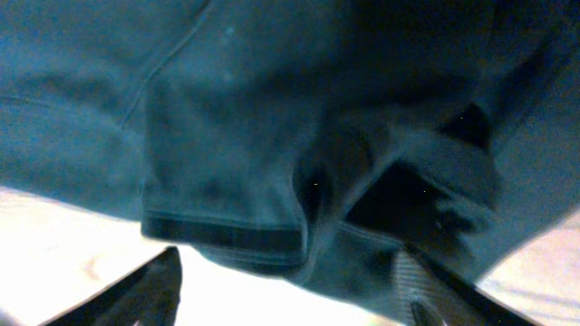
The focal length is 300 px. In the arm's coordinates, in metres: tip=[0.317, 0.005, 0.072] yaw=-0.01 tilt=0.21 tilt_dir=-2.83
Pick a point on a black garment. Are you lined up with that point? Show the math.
Black garment: at (309, 132)
Spot straight below the gripper: (315, 162)
Error right in the picture ≈ -0.002 m
Error up in the picture ≈ 0.021 m
Picture right, in the arm's axes = (cos(yaw), sin(yaw)) = (cos(-0.01), sin(-0.01)) = (1.000, -0.010)
Picture up, in the arm's axes = (-sin(yaw), cos(yaw)) = (0.010, 1.000)
Move = error right × picture right + error up × picture up = -0.002 × (1.000, -0.010) + 0.021 × (0.010, 1.000) = (-0.002, 0.021) m
Target = tip + move = (0.317, 0.005) + (-0.002, 0.021) = (0.315, 0.026) m
Distance to move = √((-0.002)² + 0.021²) = 0.021 m
Lined up (within 0.02 m)? 0.021 ≥ 0.02, so no
